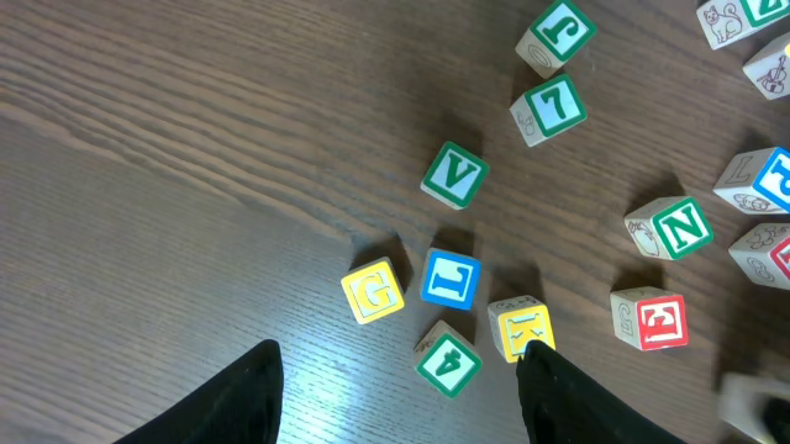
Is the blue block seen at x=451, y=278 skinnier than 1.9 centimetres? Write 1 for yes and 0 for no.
0
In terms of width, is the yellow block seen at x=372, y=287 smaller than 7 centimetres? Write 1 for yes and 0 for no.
1
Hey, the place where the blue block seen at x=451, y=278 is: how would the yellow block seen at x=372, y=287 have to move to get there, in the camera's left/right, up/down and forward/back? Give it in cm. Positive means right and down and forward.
5, -1, 0
